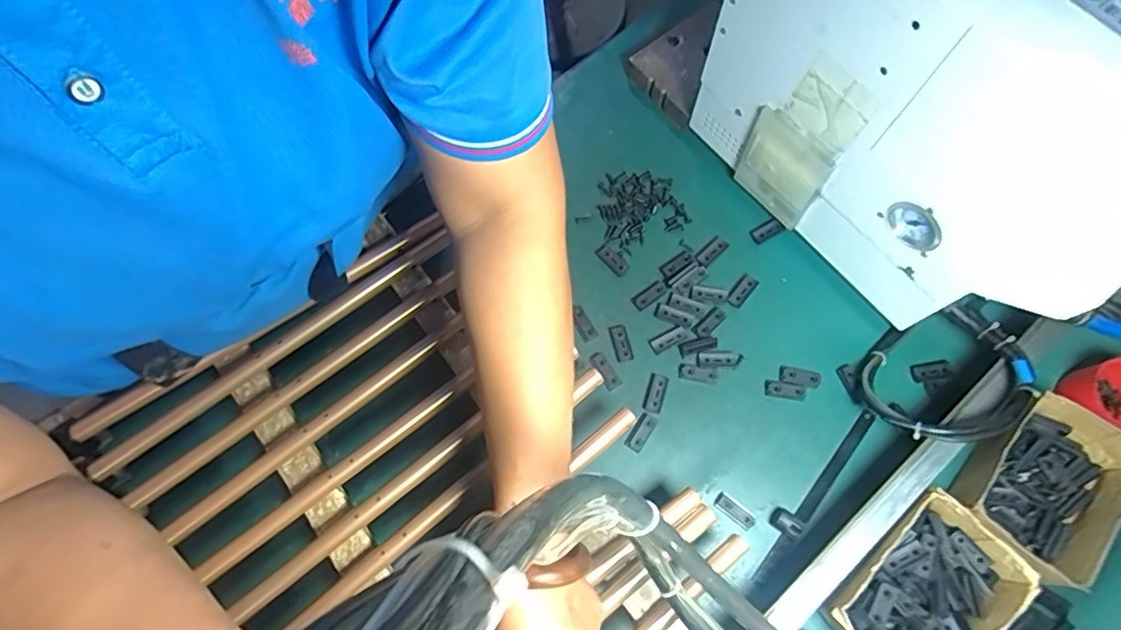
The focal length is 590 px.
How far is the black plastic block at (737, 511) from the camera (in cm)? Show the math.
Edge pixels: (717, 495), (754, 526)
Actual size ≈ 4.2 cm
Size in the image = sqrt((754 - 717)^2 + (526 - 495)^2) = 48 px
Distance = focal length * actual size / size in the image = 590 * 4.2 / 48 = 51.6 cm
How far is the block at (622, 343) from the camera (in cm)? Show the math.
Edge pixels: (615, 325), (626, 362)
Actual size ≈ 3.8 cm
Size in the image = sqrt((626 - 615)^2 + (362 - 325)^2) = 39 px
Distance = focal length * actual size / size in the image = 590 * 3.8 / 39 = 57.5 cm
